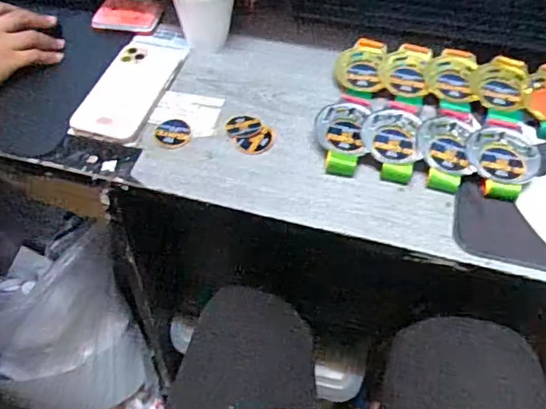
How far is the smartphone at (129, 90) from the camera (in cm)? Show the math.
Edge pixels: (157, 38), (95, 138)
Physical size across the view ≈ 13.0 cm
Apparent size = √((157 - 95)² + (138 - 38)²) = 118 px
Focal length ≈ 540 px
Distance from the camera = focal length · physical size / apparent size = 540 · 13.0 / 118 = 59.5 cm
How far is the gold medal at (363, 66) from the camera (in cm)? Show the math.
Edge pixels: (360, 38), (360, 94)
Physical size across the view ≈ 6.1 cm
Apparent size = 94 - 38 = 56 px
Distance from the camera = focal length · physical size / apparent size = 540 · 6.1 / 56 = 58.8 cm
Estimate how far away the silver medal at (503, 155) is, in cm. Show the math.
Edge pixels: (467, 155), (541, 155)
Physical size across the view ≈ 6.7 cm
Apparent size = 541 - 467 = 74 px
Distance from the camera = focal length · physical size / apparent size = 540 · 6.7 / 74 = 48.9 cm
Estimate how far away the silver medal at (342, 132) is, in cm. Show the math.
Edge pixels: (342, 97), (342, 176)
Physical size across the view ≈ 7.7 cm
Apparent size = 176 - 97 = 79 px
Distance from the camera = focal length · physical size / apparent size = 540 · 7.7 / 79 = 52.6 cm
